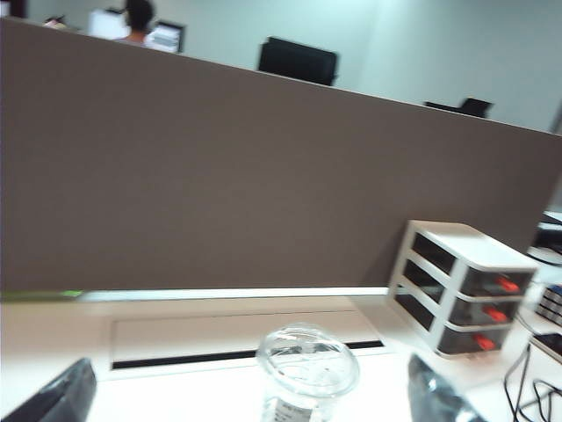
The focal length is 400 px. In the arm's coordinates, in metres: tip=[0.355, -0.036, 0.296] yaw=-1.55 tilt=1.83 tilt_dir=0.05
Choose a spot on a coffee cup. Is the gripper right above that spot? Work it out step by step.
Coffee cup: pixel (307, 369)
Going straight down, the gripper lands: below the picture
Offset right in the picture ~ 0.049 m
Offset up in the picture ~ 0.226 m
Picture right, in the arm's axes = (cos(yaw), sin(yaw)) = (cos(-1.55), sin(-1.55)) = (0.021, -1.000)
Picture up, in the arm's axes = (-sin(yaw), cos(yaw)) = (1.000, 0.021)
Move = offset right * picture right + offset up * picture up = 0.049 * (0.021, -1.000) + 0.226 * (1.000, 0.021) = (0.227, -0.044) m
Target = tip + move = (0.355, -0.036) + (0.227, -0.044) = (0.582, -0.080) m
Length of the move = sqrt(0.227**2 + (-0.044)**2) = 0.231 m
Lined up (within 0.02 m)? 0.231 >= 0.02, so no
